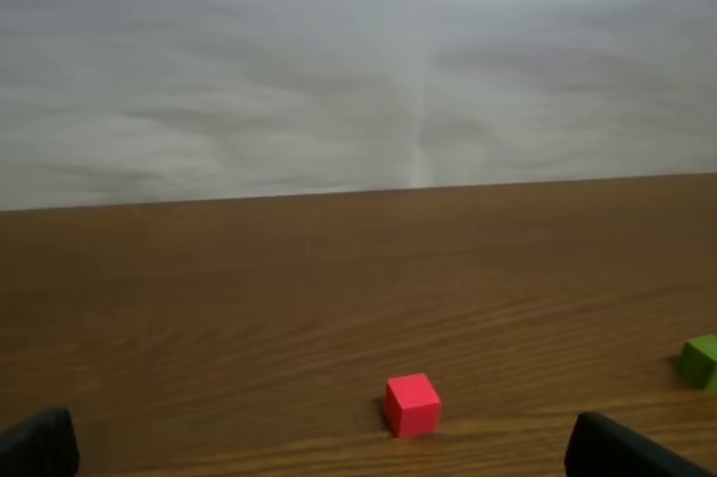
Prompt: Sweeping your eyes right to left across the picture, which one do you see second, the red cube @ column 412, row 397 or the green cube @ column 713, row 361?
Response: the red cube

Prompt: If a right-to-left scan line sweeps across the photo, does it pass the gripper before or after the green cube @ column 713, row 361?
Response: after

